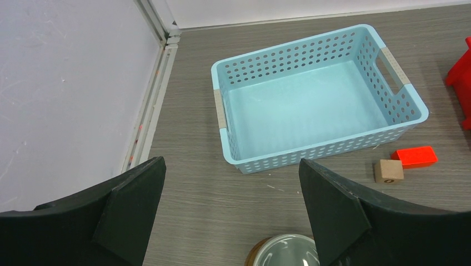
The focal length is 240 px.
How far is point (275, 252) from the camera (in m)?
0.31
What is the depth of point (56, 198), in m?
0.38
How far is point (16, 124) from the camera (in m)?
0.33
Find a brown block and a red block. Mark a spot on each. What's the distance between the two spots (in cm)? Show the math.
Brown block: at (388, 167), depth ~ 35.8 cm
Red block: at (417, 157), depth ~ 36.1 cm
Gap in the image plane ~ 4.9 cm
Depth gap = 36.1 - 35.8 = 0.3 cm
Distance = sqrt(gap in the image plane**2 + depth gap**2) = sqrt(4.9**2 + 0.3**2) = 4.9 cm
